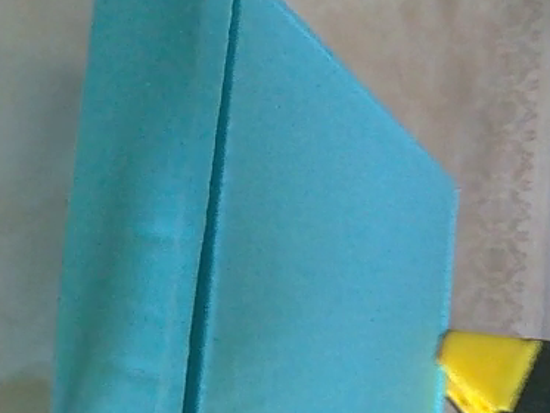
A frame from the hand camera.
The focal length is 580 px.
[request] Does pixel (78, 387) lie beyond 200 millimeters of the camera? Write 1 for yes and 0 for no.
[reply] 0
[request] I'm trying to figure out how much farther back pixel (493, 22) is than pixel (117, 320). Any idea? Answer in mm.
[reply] 322 millimeters.
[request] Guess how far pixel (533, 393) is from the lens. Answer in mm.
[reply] 233 millimeters.
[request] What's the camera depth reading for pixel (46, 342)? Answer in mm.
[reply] 124 millimeters.
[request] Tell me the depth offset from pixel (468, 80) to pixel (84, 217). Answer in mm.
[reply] -270 millimeters.
